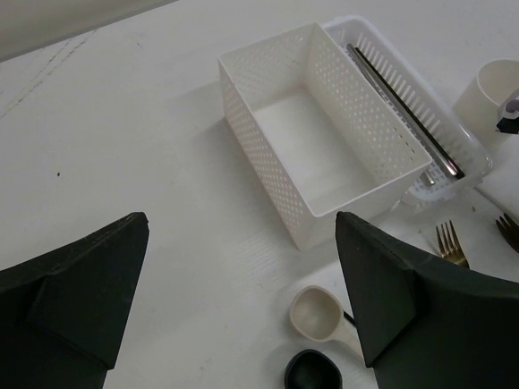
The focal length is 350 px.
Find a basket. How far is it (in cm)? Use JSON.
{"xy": [327, 149], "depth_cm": 41.6}
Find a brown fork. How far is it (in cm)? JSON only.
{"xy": [449, 244], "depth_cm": 36.3}
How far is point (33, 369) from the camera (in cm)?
7.4
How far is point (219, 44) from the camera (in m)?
0.500
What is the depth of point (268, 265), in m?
0.357
